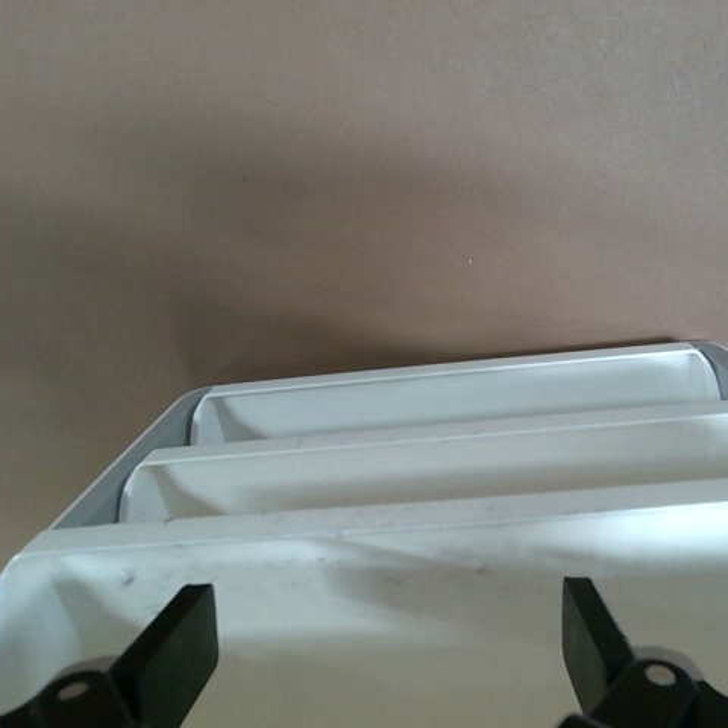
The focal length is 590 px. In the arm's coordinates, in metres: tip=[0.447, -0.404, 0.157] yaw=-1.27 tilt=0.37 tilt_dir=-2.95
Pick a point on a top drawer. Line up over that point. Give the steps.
Top drawer: pixel (440, 531)
Going straight down, the gripper lands at: (394, 574)
Gap right in the image ~ 0.014 m
Gap up in the image ~ 0.015 m
Image right, in the arm's axes = (cos(yaw), sin(yaw)) = (cos(-1.27), sin(-1.27)) = (0.296, -0.955)
Image up, in the arm's axes = (-sin(yaw), cos(yaw)) = (0.955, 0.296)
Move = gap right * image right + gap up * image up = 0.014 * (0.296, -0.955) + 0.015 * (0.955, 0.296) = (0.018, -0.009) m
New position = tip + move = (0.447, -0.404) + (0.018, -0.009) = (0.465, -0.413) m
Distance to move = sqrt(0.018**2 + (-0.009)**2) = 0.02012 m
Lined up before moving (within 0.02 m)? 0.02012 >= 0.02, so no
